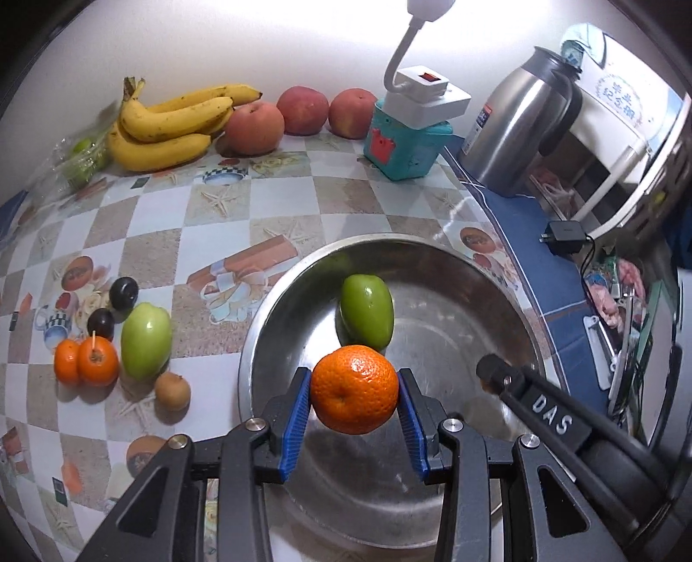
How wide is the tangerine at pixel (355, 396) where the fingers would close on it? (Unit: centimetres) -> I'd estimate 3.5 centimetres.
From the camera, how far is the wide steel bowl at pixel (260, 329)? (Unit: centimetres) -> Approximately 14.8 centimetres.
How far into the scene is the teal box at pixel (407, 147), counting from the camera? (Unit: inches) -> The depth is 9.8 inches.
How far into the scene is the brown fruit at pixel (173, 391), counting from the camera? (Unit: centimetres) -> Roughly 12.9 centimetres.
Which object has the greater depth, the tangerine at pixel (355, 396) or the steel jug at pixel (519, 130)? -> Farther: the steel jug
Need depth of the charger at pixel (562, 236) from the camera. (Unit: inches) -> Somewhere near 11.6 inches.
